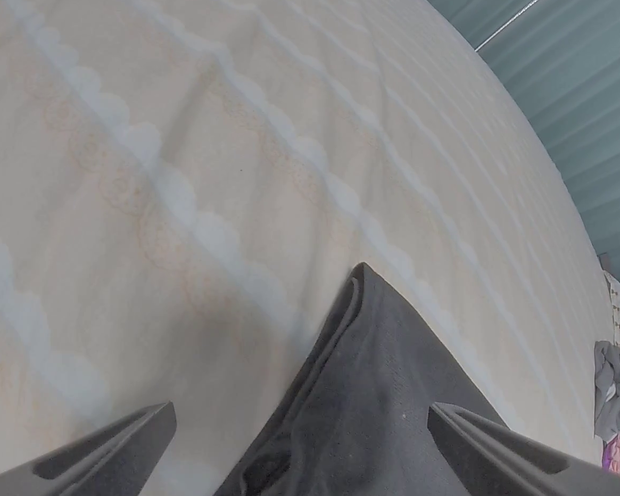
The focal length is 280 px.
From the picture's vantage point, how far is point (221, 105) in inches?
5.46

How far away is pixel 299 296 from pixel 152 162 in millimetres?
89

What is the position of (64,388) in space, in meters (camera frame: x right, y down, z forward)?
(-0.083, 0.045, 0.065)

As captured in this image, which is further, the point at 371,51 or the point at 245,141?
the point at 371,51

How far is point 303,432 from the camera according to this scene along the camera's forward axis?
0.097 m

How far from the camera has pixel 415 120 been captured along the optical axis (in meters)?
0.252

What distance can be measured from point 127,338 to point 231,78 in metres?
0.151

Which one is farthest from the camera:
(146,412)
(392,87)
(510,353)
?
(392,87)

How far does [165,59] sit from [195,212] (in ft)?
0.338

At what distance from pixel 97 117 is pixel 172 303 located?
9.4 cm

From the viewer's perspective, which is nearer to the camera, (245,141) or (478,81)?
(245,141)

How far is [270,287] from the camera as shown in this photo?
0.118 metres

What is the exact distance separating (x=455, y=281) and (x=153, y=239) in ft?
0.640

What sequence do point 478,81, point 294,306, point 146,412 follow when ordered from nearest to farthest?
point 146,412 < point 294,306 < point 478,81

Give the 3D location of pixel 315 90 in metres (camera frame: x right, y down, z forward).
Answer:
(0.005, -0.113, 0.186)

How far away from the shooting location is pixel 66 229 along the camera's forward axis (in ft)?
0.269

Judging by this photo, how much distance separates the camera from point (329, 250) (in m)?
0.141

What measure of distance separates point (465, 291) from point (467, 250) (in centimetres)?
4.1

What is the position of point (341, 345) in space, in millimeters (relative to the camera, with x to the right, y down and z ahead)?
(15, 45, 123)

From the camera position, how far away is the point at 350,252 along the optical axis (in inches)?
5.85

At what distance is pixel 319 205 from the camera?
14.8 centimetres

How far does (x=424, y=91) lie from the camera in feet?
0.985
